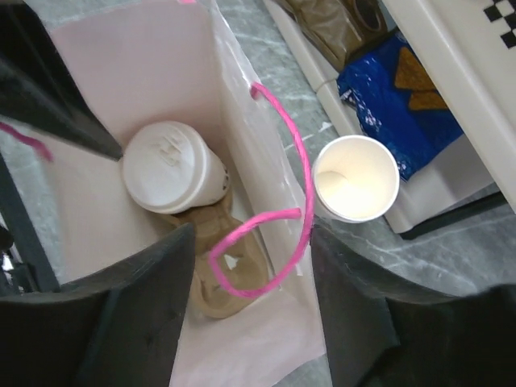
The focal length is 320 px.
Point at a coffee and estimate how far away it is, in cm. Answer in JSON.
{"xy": [171, 168], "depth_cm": 28.9}
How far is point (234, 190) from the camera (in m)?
0.425
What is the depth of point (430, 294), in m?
0.070
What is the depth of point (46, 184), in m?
0.424
